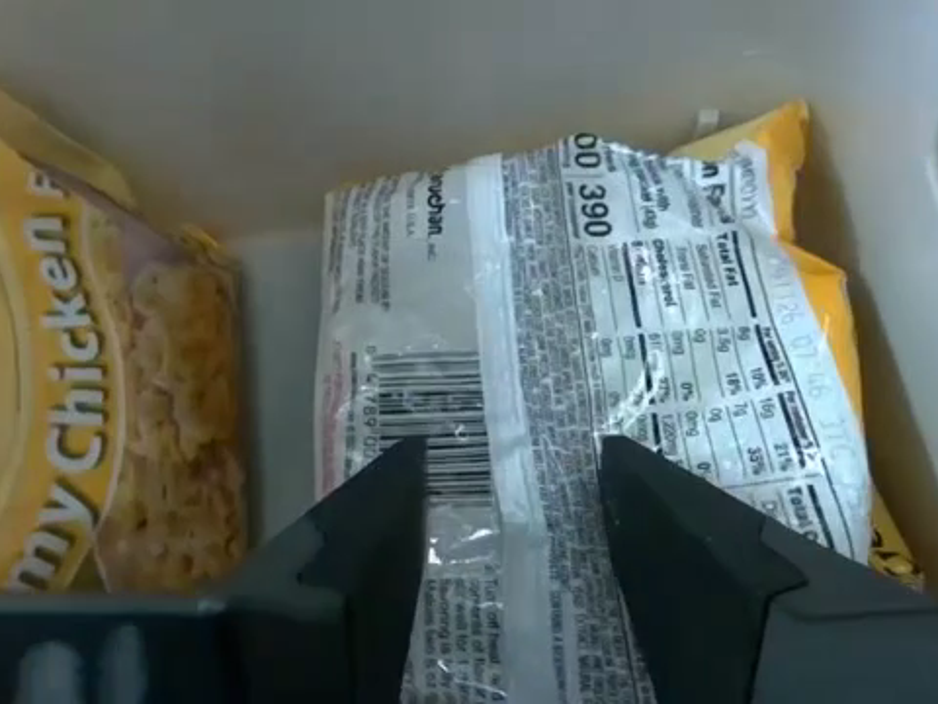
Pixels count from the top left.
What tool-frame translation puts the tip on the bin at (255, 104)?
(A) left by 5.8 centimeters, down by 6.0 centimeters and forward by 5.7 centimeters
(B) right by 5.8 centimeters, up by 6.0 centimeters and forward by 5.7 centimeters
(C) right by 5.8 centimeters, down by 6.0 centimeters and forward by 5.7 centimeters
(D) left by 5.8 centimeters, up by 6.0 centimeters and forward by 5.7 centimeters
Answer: D
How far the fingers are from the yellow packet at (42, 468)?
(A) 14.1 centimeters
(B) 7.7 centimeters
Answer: B
